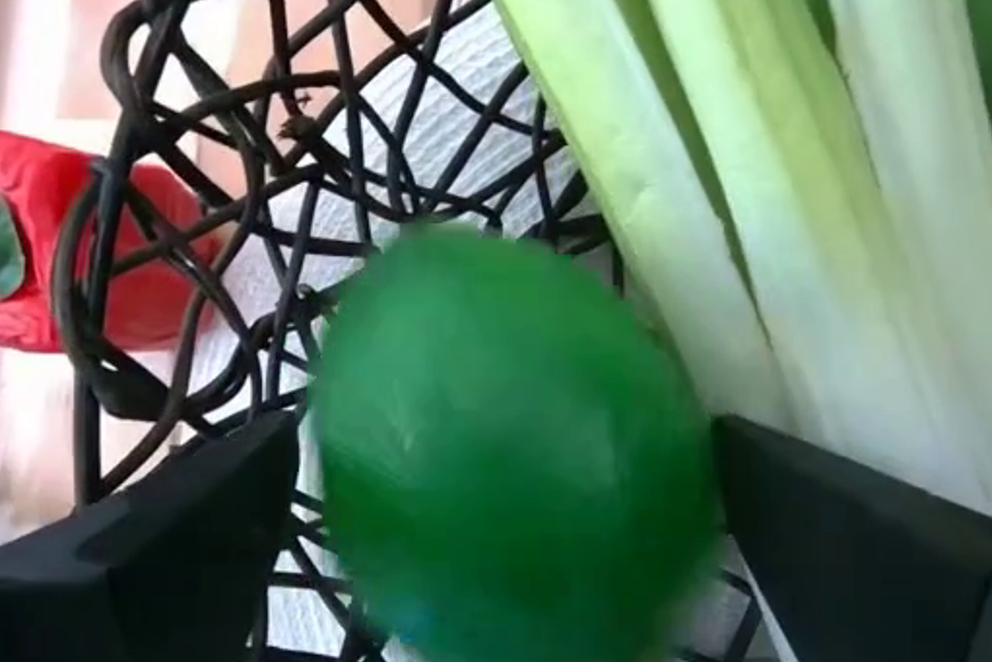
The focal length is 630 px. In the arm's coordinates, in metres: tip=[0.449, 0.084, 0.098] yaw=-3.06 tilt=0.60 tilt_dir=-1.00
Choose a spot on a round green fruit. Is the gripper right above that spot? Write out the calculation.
Round green fruit: at (503, 381)
Going straight down, the gripper lands at: (509, 440)
Offset right in the picture ~ 0.005 m
Offset up in the picture ~ 0.008 m
Picture right, in the arm's axes = (cos(yaw), sin(yaw)) = (cos(-3.06), sin(-3.06)) = (-0.997, -0.082)
Picture up, in the arm's axes = (-sin(yaw), cos(yaw)) = (0.082, -0.997)
Move = offset right * picture right + offset up * picture up = 0.005 * (-0.997, -0.082) + 0.008 * (0.082, -0.997) = (-0.004, -0.008) m
New position = tip + move = (0.449, 0.084) + (-0.004, -0.008) = (0.445, 0.076) m
Length of the move = sqrt((-0.004)**2 + (-0.008)**2) = 0.009 m
Lined up (within 0.02 m)? 0.009 < 0.02, so yes
